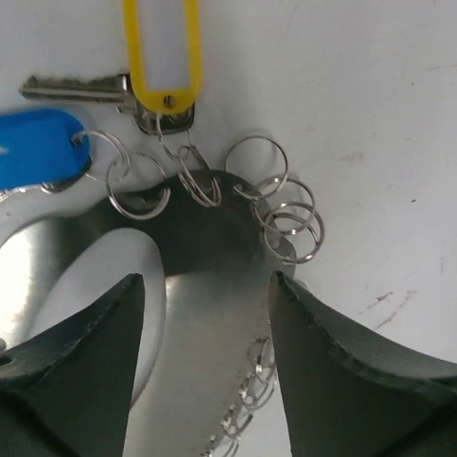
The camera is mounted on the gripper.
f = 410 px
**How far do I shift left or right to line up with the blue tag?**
About 56 millimetres left, I think.

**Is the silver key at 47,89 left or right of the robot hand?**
Going by the photo, left.

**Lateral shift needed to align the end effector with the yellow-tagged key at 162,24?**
13 millimetres left.

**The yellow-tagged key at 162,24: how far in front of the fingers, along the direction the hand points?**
About 47 millimetres along the axis.

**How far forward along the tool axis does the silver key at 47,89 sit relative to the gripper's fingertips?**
I'd say 29 millimetres.

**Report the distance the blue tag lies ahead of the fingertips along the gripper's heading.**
Around 16 millimetres to go.

